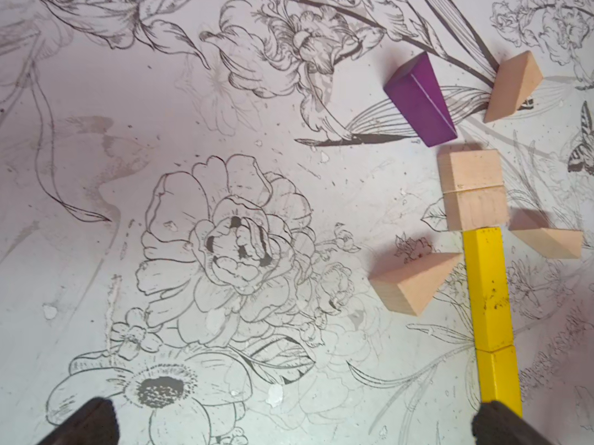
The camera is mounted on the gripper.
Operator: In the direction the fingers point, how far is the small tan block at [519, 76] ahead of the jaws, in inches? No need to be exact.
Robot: Approx. 11 in.
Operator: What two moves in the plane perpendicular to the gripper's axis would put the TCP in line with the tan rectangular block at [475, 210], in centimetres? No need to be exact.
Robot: You'd move 14 cm right and 5 cm down.
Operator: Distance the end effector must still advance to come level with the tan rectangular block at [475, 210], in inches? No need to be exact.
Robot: 8 in.
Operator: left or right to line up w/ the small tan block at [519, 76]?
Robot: The small tan block at [519, 76]? right.
